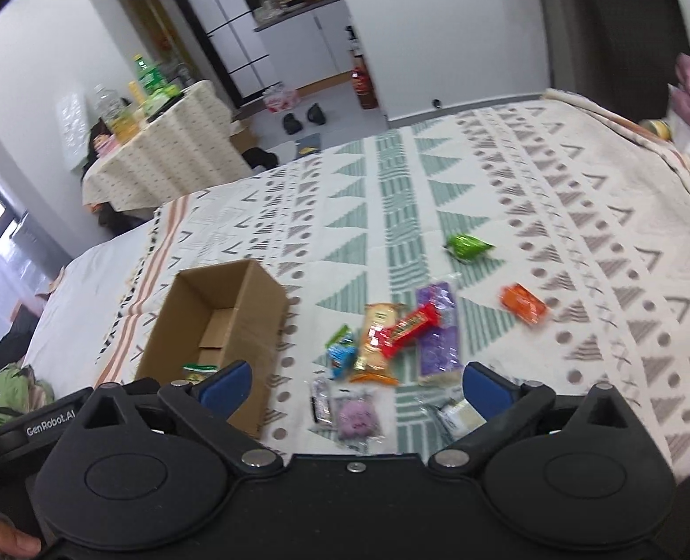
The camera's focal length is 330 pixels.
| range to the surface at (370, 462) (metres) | 0.06 |
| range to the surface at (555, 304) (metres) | 0.32 |
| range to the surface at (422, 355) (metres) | 0.32 |
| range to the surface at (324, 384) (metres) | 0.35 |
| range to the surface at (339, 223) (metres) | 0.55 |
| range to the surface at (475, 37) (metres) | 1.16 |
